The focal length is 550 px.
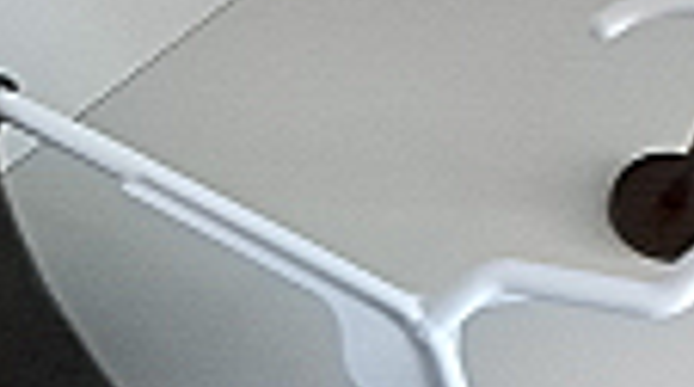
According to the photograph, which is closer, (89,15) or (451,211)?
(451,211)

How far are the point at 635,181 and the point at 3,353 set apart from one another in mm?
243

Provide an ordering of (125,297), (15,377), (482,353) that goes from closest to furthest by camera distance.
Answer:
(15,377) < (482,353) < (125,297)

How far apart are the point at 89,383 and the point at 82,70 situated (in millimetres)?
269

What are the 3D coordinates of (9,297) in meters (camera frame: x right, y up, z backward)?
(-0.087, -0.027, -0.146)

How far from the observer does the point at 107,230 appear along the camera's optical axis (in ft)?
1.03

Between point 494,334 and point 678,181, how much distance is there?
0.10 m

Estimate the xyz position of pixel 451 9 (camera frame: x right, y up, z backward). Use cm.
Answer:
(6.2, 10.8, -32.7)

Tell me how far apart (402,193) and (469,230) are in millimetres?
40

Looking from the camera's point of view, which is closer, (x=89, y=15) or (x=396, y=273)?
(x=396, y=273)

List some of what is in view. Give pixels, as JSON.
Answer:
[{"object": "thin white hanger", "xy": [334, 285]}]

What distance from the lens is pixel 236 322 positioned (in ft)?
0.88

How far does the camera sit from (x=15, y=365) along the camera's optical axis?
138mm

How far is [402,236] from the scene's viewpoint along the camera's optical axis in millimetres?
269

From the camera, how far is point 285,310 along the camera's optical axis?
0.866 ft

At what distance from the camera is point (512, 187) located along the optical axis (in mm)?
266

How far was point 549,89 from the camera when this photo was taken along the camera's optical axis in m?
0.28

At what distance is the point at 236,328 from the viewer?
267mm
